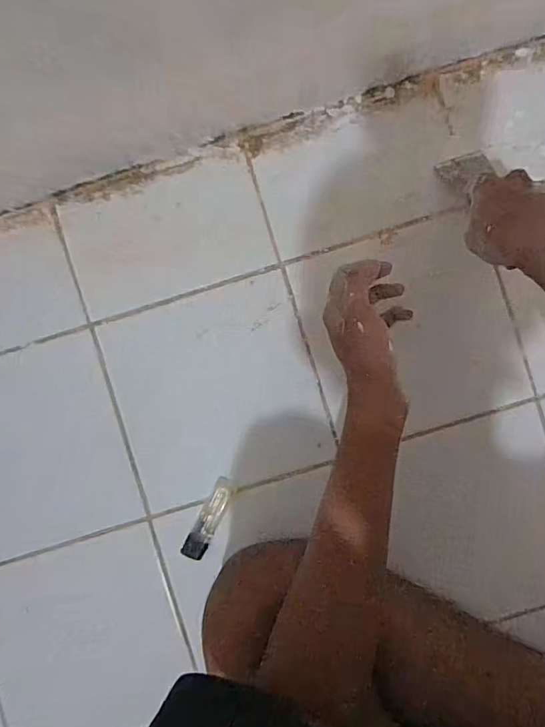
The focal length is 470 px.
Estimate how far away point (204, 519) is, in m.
0.453
